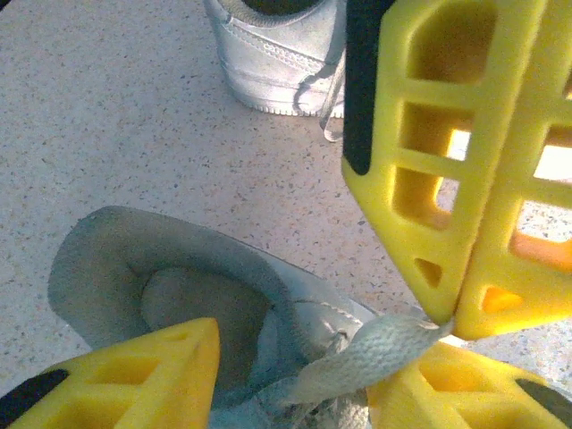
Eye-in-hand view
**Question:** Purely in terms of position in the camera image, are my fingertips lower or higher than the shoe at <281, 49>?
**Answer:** Lower.

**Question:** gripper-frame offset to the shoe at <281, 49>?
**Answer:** 8 mm to the left; 66 mm up; 171 mm forward.

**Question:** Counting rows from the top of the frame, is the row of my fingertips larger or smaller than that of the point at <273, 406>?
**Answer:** Smaller.

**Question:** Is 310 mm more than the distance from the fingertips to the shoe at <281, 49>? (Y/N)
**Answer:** Y.

